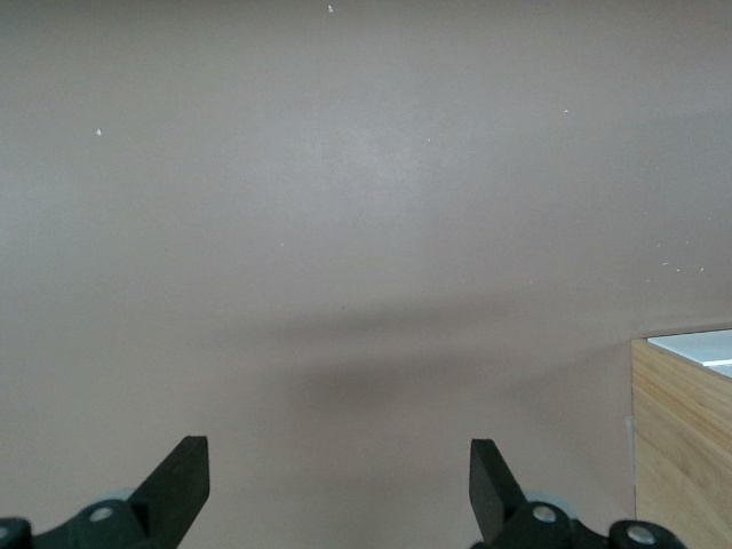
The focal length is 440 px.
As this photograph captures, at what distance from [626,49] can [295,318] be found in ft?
1.676

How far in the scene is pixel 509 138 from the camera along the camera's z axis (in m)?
0.532

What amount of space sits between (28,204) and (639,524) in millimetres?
686

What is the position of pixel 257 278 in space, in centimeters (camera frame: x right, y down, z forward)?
(-14.1, -0.1, 56.0)

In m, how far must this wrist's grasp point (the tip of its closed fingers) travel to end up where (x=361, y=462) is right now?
0.462

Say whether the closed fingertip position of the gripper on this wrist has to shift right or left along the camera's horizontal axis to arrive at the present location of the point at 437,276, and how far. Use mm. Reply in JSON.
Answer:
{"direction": "right", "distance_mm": 95}

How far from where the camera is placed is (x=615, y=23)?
0.512 m

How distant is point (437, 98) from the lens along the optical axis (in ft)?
1.730

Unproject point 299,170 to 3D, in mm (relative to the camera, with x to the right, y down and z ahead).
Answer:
(-86, -133, 542)

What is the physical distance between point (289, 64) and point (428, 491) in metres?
0.572

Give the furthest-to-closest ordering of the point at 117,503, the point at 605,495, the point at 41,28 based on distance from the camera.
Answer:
the point at 605,495 → the point at 41,28 → the point at 117,503

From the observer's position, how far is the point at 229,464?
59.4cm

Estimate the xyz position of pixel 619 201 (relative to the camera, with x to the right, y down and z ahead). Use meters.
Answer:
(0.305, -0.095, 0.538)

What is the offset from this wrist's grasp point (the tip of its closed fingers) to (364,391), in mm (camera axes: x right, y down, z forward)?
(3, 84, 412)

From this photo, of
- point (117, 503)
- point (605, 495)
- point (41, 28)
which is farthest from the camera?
point (605, 495)

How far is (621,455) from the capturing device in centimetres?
58.0

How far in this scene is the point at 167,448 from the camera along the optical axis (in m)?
0.593

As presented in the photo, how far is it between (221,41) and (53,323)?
417 mm

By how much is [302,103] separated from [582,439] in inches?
21.96

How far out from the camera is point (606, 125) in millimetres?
527

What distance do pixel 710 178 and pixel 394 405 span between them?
1.572 ft

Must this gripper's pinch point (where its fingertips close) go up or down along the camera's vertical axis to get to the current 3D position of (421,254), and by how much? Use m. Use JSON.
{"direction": "up", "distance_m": 0.093}

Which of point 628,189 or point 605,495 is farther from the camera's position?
point 605,495

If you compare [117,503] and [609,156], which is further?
[609,156]

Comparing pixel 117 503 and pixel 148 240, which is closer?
pixel 117 503

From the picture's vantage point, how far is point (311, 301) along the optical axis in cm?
56.3

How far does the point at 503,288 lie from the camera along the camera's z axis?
0.555m
